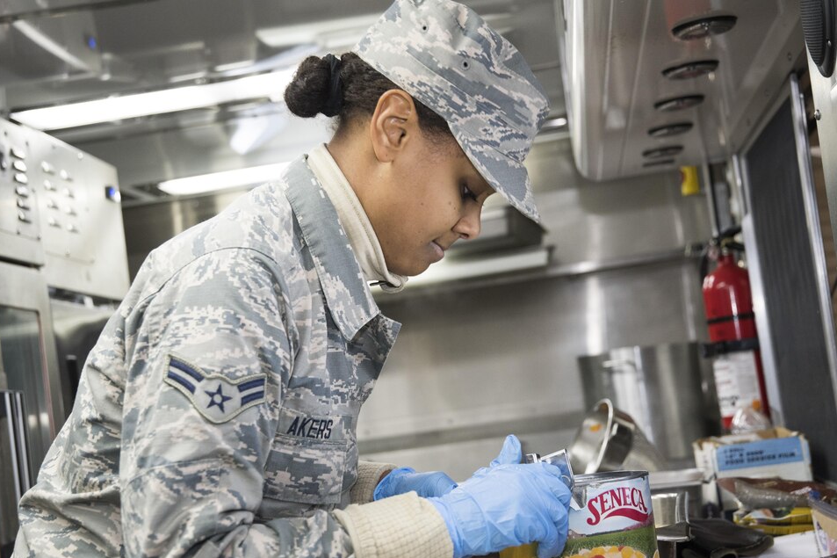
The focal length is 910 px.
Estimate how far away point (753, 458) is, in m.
2.158
